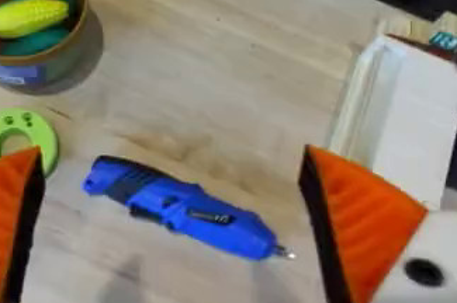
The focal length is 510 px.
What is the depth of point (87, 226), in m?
0.540
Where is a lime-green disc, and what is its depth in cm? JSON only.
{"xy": [10, 122], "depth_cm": 55.6}
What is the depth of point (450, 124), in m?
0.566
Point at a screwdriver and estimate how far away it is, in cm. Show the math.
Location: (166, 201)
Edges: (184, 233), (201, 188)
Size in the image = √((201 − 184)² + (233 − 188)²) = 48 px
Actual size ≈ 4.8 cm
Distance = focal length × actual size / size in the image = 510 × 4.8 / 48 = 51.0 cm
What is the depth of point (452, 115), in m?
0.570
